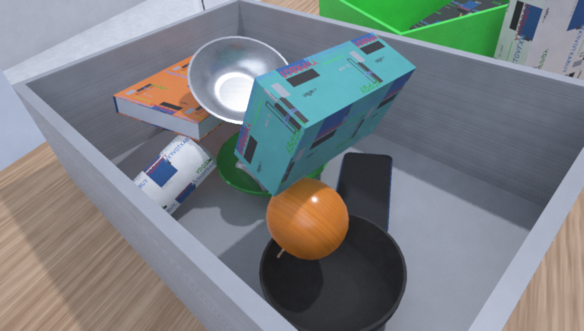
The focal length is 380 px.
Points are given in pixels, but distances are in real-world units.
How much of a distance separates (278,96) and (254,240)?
0.800 ft

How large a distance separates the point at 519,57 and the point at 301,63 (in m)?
0.375

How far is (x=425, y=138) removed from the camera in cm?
56.0

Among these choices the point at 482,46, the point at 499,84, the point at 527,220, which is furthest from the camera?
the point at 482,46

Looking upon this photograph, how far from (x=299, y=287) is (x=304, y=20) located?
0.410 meters

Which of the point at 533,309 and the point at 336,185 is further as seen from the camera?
the point at 336,185

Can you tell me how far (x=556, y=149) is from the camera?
1.429 feet

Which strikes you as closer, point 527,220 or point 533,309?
point 533,309

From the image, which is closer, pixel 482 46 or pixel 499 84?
pixel 499 84

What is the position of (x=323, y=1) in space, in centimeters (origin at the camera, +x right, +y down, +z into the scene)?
(5.8, -30.2, 70.2)

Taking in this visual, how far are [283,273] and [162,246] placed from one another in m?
0.149

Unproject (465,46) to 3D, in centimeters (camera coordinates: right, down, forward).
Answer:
(26.1, -17.9, 57.5)

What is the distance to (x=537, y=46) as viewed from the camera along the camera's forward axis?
20.34 inches

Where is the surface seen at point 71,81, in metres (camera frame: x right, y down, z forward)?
(-0.316, -0.121, 0.547)

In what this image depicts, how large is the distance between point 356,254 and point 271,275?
10.2cm

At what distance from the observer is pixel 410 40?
50.2 centimetres

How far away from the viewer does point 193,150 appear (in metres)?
0.491

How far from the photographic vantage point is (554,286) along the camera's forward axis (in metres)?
0.406

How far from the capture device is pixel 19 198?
1.948 ft

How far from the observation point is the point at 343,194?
1.708 ft

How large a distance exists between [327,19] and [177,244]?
1.432 feet

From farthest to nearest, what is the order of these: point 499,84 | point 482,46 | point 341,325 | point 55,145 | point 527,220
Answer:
point 482,46 > point 55,145 > point 527,220 > point 499,84 > point 341,325

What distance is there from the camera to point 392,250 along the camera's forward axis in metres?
0.399
